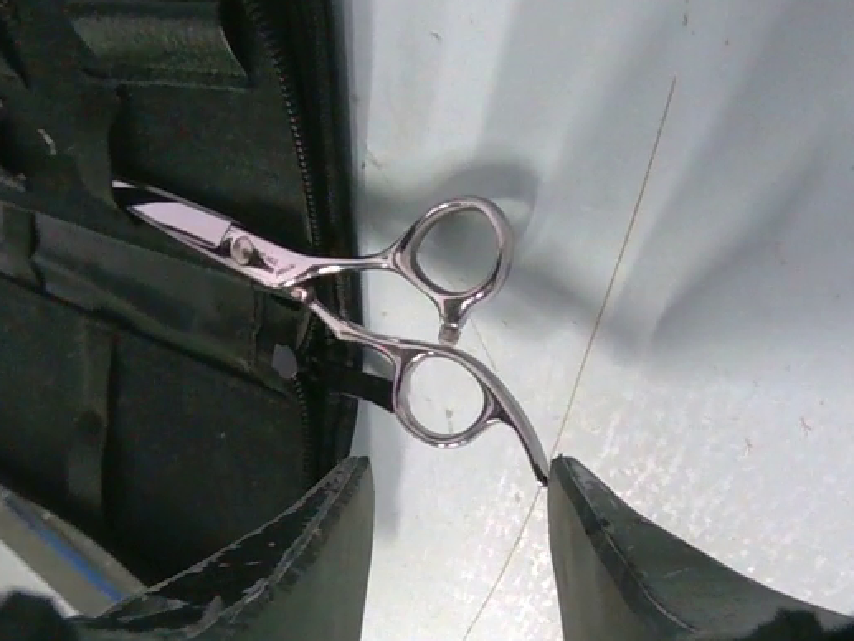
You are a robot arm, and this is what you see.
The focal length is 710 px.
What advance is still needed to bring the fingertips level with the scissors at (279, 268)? 5.7cm
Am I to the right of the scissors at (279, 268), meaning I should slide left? Yep
